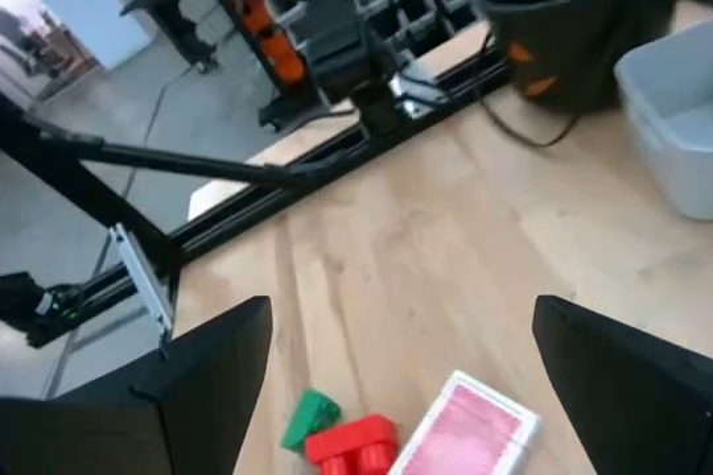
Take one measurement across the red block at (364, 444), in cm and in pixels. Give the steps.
Actual size ≈ 6.9 cm
Endpoints: (305, 444), (398, 444)
Size in the image = 398 − 305 = 93 px
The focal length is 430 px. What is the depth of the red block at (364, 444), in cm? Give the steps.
Depth = focal length × actual size / size in the image = 430 × 6.9 / 93 = 31.9 cm
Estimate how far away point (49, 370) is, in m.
2.156
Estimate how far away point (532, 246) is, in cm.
37.5
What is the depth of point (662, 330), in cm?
28.8
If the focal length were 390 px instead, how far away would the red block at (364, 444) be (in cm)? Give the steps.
Depth = focal length × actual size / size in the image = 390 × 6.9 / 93 = 28.9 cm
